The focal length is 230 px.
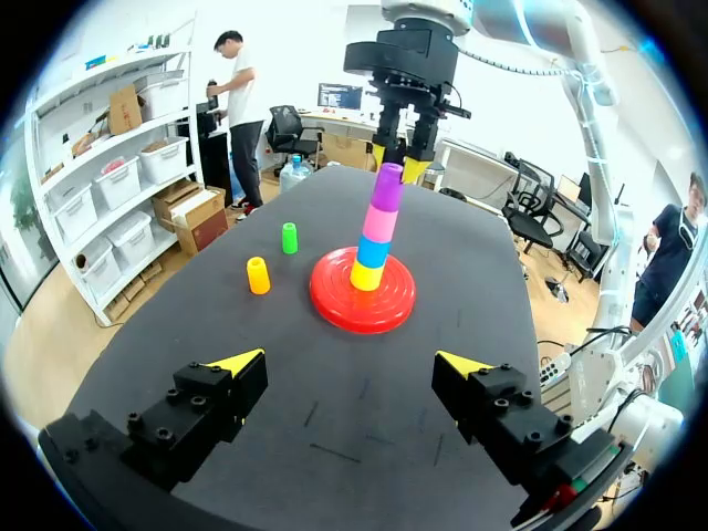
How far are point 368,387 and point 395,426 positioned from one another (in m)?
0.062

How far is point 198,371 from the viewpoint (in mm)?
62

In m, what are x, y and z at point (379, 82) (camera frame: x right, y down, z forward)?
(0.019, -0.195, 0.184)

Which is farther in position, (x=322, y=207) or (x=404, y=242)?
(x=322, y=207)

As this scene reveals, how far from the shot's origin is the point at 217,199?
52.30 inches

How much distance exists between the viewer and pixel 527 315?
393 mm

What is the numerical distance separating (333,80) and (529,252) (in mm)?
3029

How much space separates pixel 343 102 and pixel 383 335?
9.241 feet

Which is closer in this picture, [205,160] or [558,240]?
[205,160]

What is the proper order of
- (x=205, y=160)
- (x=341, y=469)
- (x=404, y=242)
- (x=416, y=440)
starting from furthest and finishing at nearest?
(x=205, y=160)
(x=404, y=242)
(x=416, y=440)
(x=341, y=469)

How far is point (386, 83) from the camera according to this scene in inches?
7.31

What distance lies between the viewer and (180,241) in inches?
51.66

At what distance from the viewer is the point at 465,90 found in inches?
68.50

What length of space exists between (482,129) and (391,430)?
9.021ft

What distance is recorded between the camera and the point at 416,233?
561mm

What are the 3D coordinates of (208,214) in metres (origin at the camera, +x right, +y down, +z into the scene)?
(-1.029, -0.378, 1.297)

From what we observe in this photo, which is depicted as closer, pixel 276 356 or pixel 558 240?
pixel 276 356

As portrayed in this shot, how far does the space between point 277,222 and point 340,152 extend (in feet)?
6.136

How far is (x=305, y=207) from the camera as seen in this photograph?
1.942 feet

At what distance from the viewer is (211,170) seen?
163.7cm

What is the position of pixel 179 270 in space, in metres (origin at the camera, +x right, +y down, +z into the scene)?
(-0.365, 0.001, 0.366)

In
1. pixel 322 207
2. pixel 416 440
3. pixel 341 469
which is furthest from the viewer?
pixel 322 207

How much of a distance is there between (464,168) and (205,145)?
8.703 ft
